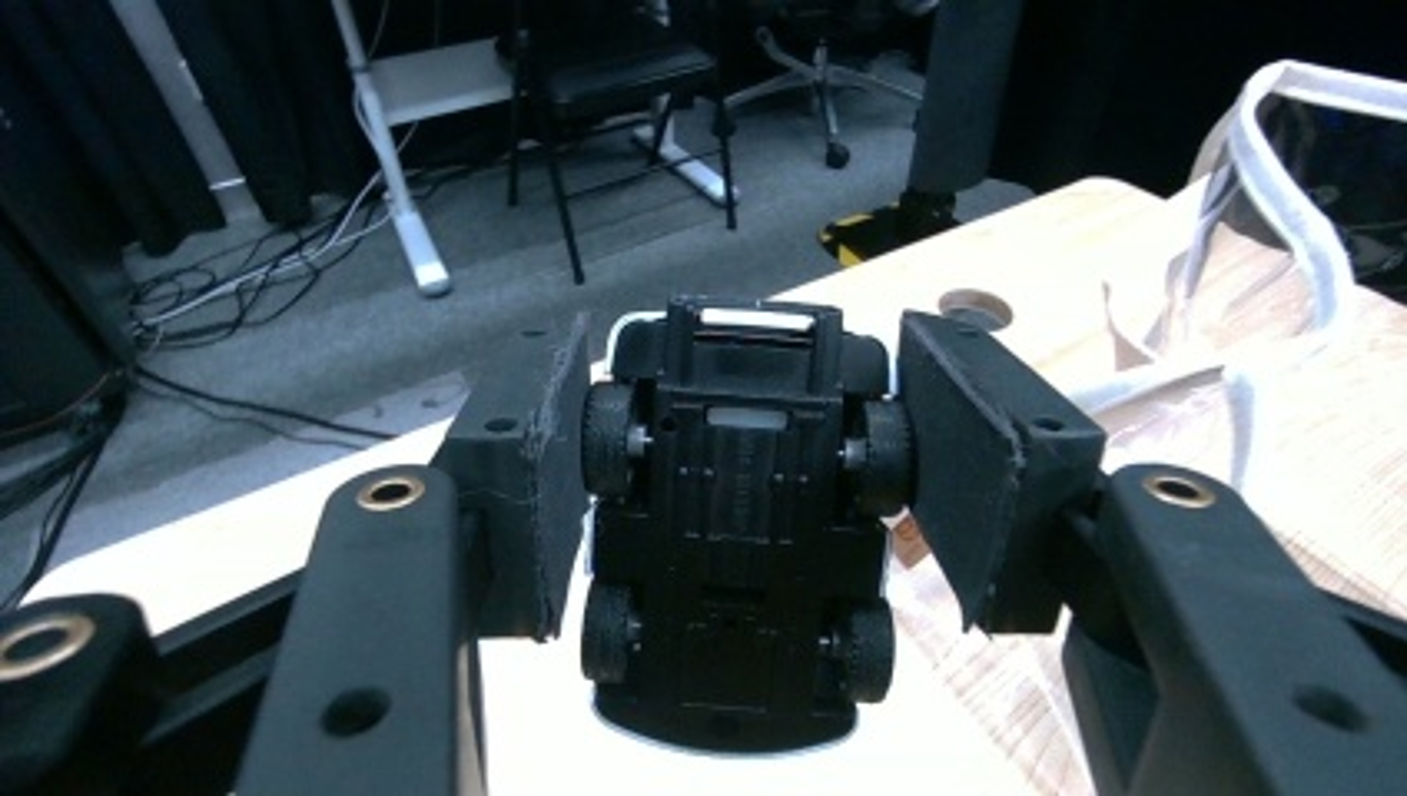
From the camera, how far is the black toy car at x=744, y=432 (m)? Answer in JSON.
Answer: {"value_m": 0.101}
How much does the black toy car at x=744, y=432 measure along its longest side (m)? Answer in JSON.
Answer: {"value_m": 0.070}
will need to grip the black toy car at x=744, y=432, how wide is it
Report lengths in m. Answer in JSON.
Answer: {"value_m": 0.042}
